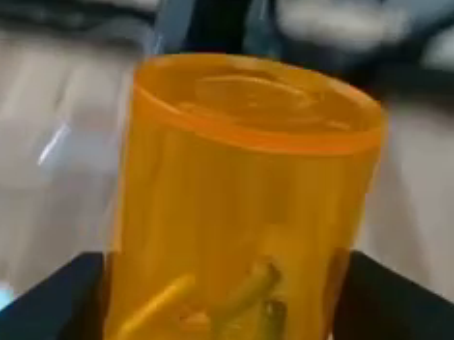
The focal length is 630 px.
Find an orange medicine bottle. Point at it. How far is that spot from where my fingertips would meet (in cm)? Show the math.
Where the fingertips would meet: at (226, 284), depth ≈ 11.0 cm
Orange medicine bottle: at (234, 267), depth ≈ 8.4 cm
Ahead = object depth - fingertip depth = 8.4 - 11.0 = -2.6 cm
Right of the fingertips ≈ -0.1 cm
Down from the fingertips ≈ -0.7 cm
Distance = sqrt(ahead^2 + right^2 + down^2) = sqrt((-2.6)^2 + (-0.1)^2 + (-0.7)^2) = 2.7 cm
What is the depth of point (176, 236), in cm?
8.6
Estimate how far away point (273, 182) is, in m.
0.08
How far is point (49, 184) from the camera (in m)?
0.48
